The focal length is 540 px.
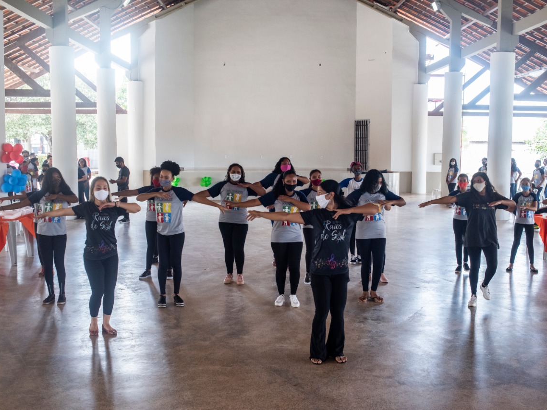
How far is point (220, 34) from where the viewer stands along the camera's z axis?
20.4m

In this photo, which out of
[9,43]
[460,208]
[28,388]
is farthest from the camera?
[9,43]

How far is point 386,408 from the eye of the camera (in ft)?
12.0

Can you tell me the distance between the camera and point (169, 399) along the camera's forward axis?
3.81 metres

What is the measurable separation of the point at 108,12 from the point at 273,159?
7.87 meters

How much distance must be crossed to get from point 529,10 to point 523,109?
7.35 m

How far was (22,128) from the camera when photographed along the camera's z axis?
1217 inches

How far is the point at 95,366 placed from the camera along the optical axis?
443 cm

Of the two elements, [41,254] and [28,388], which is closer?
[28,388]

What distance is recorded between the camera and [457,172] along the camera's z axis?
15187mm

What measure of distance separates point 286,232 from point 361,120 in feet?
52.5

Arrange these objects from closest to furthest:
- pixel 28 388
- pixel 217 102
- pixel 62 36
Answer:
pixel 28 388 → pixel 62 36 → pixel 217 102

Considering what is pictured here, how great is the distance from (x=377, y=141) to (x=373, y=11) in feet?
16.3

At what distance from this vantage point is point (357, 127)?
21.1 meters

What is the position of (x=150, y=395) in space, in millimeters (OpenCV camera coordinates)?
(-885, 1369, 3871)

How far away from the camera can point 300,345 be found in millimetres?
4870

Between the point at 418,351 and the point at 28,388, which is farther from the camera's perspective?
the point at 418,351

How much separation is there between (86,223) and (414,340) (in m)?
3.26

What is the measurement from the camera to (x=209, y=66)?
2046 cm

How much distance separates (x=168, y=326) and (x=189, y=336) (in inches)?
15.8

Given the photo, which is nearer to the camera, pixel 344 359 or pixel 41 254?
pixel 344 359

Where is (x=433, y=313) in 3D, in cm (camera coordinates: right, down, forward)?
(177, 120, 587)

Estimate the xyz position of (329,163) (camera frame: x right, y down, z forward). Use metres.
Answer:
(2.18, -1.60, 20.80)
